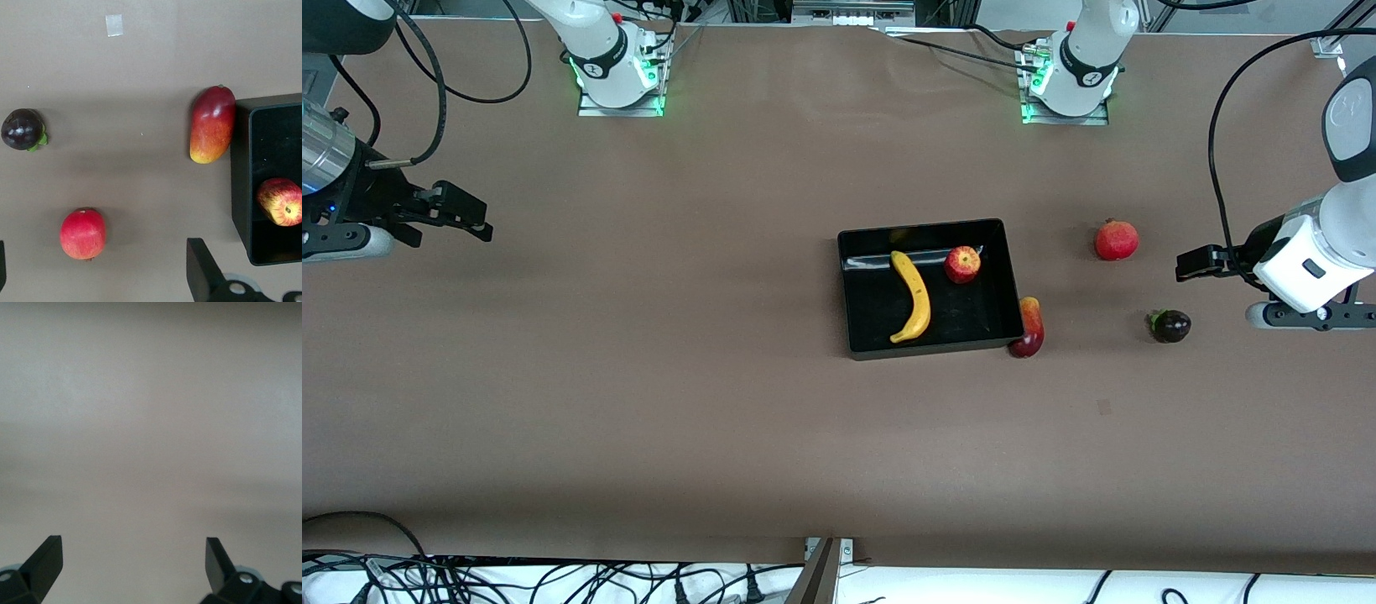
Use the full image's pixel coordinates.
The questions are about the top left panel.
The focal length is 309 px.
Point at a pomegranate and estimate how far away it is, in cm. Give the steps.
Location: (83, 233)
Edge pixels: (82, 208), (82, 259)
Span in pixels = 259 − 208 = 51 px
Real span ≈ 7.9 cm
Distance from the camera = focal length × real span / span in pixels = 309 × 7.9 / 51 = 47.9 cm
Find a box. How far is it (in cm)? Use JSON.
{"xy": [241, 174], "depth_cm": 45.1}
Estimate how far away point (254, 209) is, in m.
0.535
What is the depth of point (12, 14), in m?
0.452
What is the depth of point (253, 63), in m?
0.470
